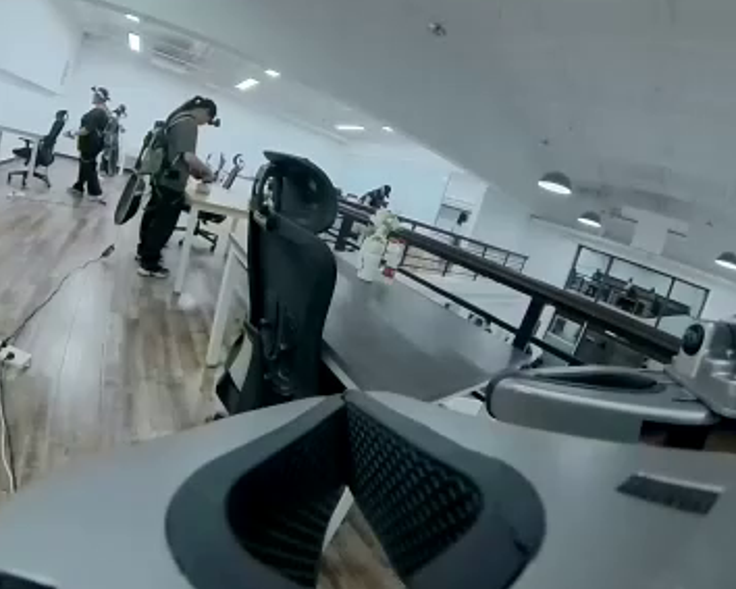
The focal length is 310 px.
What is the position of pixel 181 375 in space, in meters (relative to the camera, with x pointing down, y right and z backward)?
(0.438, -0.922, -1.444)

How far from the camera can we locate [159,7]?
1.614 metres

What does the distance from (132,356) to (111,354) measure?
0.106 metres

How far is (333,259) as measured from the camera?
24.10 inches

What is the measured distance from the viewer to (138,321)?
164.0 centimetres

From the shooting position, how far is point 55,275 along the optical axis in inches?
61.44

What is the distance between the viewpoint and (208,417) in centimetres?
129.5

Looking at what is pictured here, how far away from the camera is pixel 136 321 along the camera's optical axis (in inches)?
64.27

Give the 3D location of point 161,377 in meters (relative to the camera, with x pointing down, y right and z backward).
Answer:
(0.439, -0.988, -1.359)

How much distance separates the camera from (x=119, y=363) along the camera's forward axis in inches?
51.11

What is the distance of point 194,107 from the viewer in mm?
1897

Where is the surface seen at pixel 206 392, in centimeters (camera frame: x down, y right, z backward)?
(50.0, -77.1, -142.8)

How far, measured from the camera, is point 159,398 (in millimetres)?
1246
